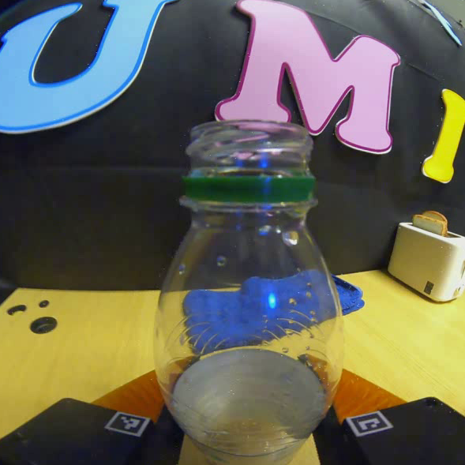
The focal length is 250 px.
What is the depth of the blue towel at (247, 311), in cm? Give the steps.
Real size ≈ 4.0 cm
Opposite edges: (186, 326), (317, 296)
Size in the image = sqrt((317 - 186)^2 + (326 - 296)^2) = 134 px
Depth = focal length * real size / size in the image = 250 * 4.0 / 134 = 7.5 cm
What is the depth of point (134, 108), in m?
0.277
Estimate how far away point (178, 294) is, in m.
0.074
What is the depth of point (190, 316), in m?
0.071
